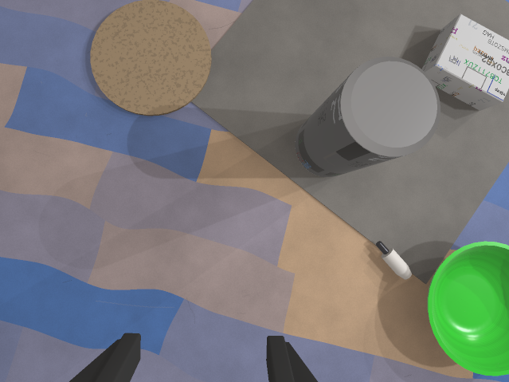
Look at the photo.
how much left or right till im lined up with the plug
Measure in cm. No need to be exact. Just the number. Count right as positive. +14
Where is the box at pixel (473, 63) vertically relative to where my hand is pointing, in the wrist camera image, in cm? No need to be exact. Just the number. Count down as positive. -13
What left/right and up/down correction puts the coaster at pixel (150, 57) dead ahead of the jaws, in cm? No need to be exact. Just the number. Use signs: + is right and down. [-6, -14]
What's the straight-line gap from fingertip to the spot at pixel (207, 350), in cm? No need to be exact. Just the number. 20
gap between jaw tips and the bowl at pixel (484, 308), in cm? No need to be exact. Just the number. 29
In end-effector terms, how much left/right and up/down until the tool tip points at the can, in cm? No need to be exact. Just the number. Use signs: + is right and down. [+8, -8]
Which way is the box from the gripper, left or right? right
tcp to the spot at pixel (446, 187) along the approach axis, how far
Measure in cm. No need to be exact. Just the number. 21
